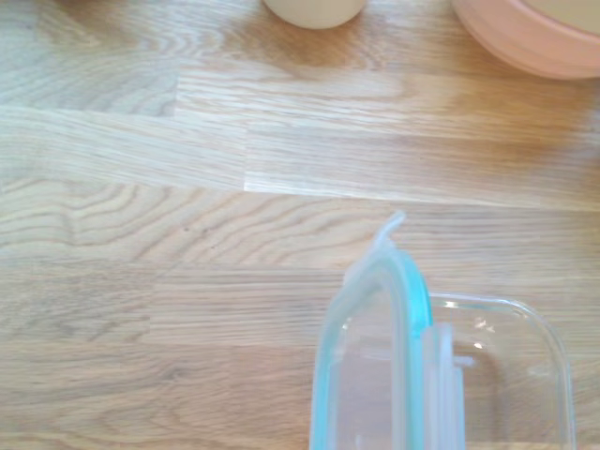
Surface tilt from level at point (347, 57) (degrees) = 0
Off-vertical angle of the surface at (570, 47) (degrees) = 4
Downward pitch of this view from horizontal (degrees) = 69
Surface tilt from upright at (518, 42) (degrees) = 14
